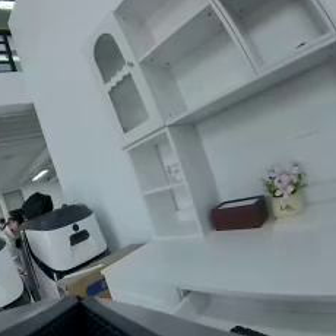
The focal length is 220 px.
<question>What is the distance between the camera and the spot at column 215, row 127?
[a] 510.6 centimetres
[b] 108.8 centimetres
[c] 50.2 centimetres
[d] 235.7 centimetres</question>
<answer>[b]</answer>
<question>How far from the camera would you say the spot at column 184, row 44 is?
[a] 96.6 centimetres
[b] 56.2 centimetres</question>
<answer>[a]</answer>
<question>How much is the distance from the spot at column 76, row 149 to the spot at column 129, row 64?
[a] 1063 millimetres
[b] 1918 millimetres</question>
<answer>[a]</answer>
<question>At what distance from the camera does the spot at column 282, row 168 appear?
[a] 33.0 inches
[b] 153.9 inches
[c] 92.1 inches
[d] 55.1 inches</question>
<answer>[a]</answer>
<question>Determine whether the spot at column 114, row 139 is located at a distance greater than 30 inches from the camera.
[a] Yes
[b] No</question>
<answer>[a]</answer>
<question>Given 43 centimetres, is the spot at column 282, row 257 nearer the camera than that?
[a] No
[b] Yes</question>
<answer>[a]</answer>
